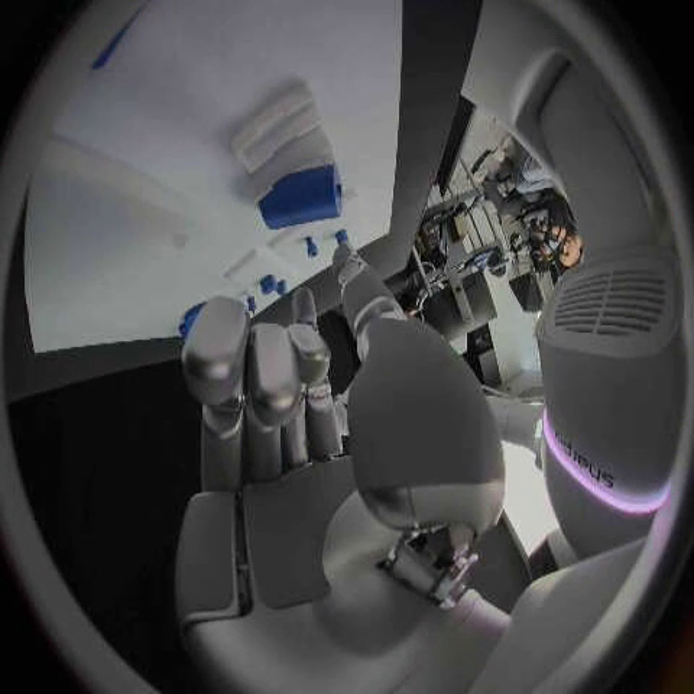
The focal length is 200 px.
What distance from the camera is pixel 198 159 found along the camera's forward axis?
8.3 centimetres

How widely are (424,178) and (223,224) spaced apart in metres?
0.248

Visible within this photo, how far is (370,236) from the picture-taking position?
32.2 cm

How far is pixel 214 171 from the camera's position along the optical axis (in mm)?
97

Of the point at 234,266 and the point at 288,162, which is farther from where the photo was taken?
the point at 234,266

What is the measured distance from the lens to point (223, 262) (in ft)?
0.626

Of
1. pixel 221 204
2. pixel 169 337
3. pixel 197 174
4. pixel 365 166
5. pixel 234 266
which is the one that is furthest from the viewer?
pixel 169 337

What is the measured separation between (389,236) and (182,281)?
352 mm

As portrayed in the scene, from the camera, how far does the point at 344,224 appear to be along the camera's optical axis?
9.72 inches

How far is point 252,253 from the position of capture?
0.208 metres

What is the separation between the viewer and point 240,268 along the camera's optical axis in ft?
0.720

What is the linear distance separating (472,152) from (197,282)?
7.951ft

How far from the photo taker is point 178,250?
5.30 inches

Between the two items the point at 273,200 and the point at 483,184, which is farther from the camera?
the point at 483,184

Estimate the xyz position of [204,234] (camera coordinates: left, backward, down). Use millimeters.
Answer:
(126, -141, -83)

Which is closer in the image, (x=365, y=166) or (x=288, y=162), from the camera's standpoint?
(x=288, y=162)

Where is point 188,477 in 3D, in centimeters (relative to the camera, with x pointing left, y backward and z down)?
(53.5, -49.1, 36.8)

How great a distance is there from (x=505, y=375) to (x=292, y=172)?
11.331 feet

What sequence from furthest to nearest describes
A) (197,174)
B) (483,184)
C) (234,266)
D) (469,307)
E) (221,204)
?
1. (483,184)
2. (469,307)
3. (234,266)
4. (221,204)
5. (197,174)

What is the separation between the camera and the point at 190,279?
17.8 cm

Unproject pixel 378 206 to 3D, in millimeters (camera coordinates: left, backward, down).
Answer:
(-50, -240, -156)

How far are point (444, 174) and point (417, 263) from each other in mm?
486

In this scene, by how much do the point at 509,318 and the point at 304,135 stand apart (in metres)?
3.421
